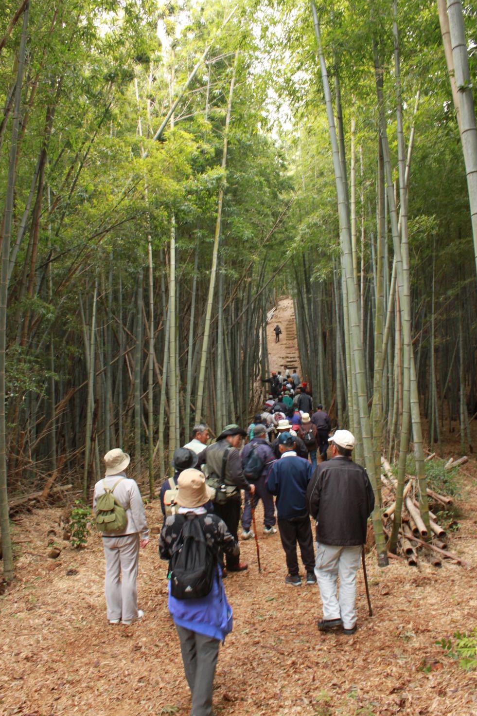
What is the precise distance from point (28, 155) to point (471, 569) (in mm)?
4927

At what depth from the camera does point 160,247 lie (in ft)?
21.2

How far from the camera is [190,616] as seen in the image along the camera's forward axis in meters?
2.06

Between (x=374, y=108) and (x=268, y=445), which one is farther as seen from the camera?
(x=268, y=445)

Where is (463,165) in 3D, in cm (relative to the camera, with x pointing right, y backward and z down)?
(258, -616, -221)

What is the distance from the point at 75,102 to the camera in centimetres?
484

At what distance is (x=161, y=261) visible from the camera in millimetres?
7793

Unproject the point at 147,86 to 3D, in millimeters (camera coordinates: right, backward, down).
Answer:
(-1213, -7159, -3620)

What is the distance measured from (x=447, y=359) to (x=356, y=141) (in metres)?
6.12

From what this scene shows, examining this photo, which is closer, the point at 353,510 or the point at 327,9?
the point at 353,510

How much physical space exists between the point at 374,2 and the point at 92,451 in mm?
5718

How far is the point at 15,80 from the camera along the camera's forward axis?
3.99m

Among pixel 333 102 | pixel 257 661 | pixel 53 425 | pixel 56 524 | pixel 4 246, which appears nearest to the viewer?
pixel 257 661

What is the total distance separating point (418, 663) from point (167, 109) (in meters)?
7.06

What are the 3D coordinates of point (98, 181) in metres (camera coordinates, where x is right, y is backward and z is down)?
(-1.46, -5.63, -1.85)

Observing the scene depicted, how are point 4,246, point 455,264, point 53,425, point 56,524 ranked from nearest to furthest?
1. point 4,246
2. point 56,524
3. point 53,425
4. point 455,264

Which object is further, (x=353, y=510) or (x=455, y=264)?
(x=455, y=264)

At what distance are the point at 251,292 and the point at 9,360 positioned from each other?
695 centimetres

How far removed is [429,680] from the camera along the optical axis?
2224 mm

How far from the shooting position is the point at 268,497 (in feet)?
16.6

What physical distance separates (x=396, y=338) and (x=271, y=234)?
4.93 meters

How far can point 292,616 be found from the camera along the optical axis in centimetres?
321

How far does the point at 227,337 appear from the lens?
991cm
